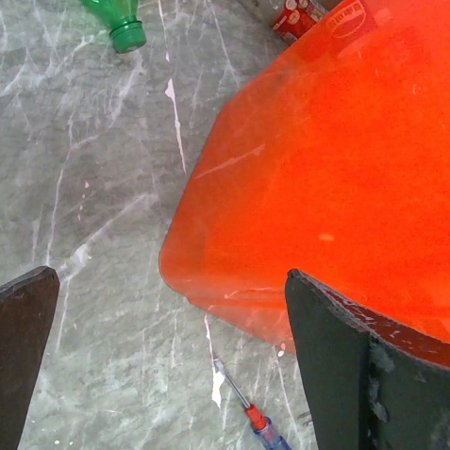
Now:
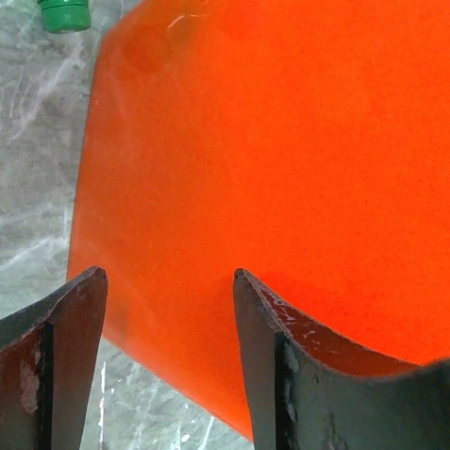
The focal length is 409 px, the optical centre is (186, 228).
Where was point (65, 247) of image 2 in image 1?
[156, 200]
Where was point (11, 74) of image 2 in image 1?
[100, 85]
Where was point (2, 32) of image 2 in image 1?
[90, 60]
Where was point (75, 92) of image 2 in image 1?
[143, 91]
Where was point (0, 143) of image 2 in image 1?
[101, 132]
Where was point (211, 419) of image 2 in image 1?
hidden
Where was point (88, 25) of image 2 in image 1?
[144, 41]
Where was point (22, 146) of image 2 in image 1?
[115, 132]
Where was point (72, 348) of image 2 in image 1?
on the gripper
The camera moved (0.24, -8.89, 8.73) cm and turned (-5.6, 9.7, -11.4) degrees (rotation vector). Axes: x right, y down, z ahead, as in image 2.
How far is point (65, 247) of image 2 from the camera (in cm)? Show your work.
Same point in image 1: (156, 200)
Lens distortion: small
Without the rotation = (156, 200) rotated by (5.6, -9.7, 11.4) degrees = (95, 146)
Parallax in y = 146 - 247 = -101 px
Pixels from centre = 146 - 228 = -82 px
Depth = (focal length * move down - pixels from centre * move ahead) / parallax = (409 * (-8.89) - (-82) * 8.73) / (-101) = (-3636.01 - (-715.86)) / (-101) = -2920.15 / (-101) = 28.9 cm
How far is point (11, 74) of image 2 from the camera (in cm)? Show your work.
Same point in image 1: (100, 85)
Lens distortion: small
Without the rotation = (100, 85) rotated by (5.6, -9.7, 11.4) degrees = (57, 7)
Parallax in y = 7 - 74 = -67 px
Pixels from centre = 7 - 228 = -221 px
Depth = (focal length * move down - pixels from centre * move ahead) / parallax = (409 * (-8.89) - (-221) * 8.73) / (-67) = (-3636.01 - (-1929.33)) / (-67) = -1706.68 / (-67) = 25.5 cm
